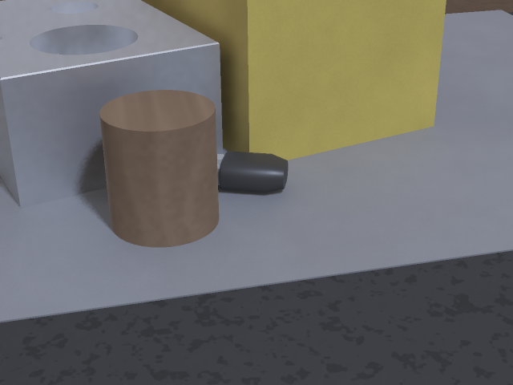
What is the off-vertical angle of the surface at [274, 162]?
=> ~75 degrees.
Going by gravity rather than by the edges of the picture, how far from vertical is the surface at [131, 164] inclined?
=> ~0 degrees.
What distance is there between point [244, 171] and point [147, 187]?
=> ~2 in.
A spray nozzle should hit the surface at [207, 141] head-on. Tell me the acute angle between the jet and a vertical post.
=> ~90 degrees.
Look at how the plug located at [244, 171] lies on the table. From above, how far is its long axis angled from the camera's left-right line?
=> ~10 degrees.
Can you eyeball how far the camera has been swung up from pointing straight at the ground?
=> ~63 degrees.
